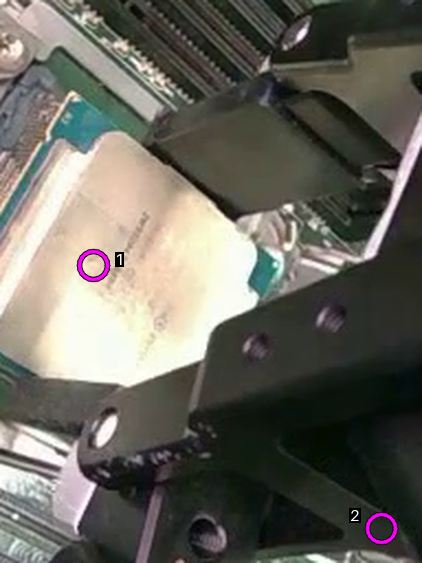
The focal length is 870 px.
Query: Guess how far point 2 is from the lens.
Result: Roughly 3.8 inches.
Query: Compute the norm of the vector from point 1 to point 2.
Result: Roughly 2.7 inches.
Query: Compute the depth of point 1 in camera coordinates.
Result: Roughly 5.6 inches.
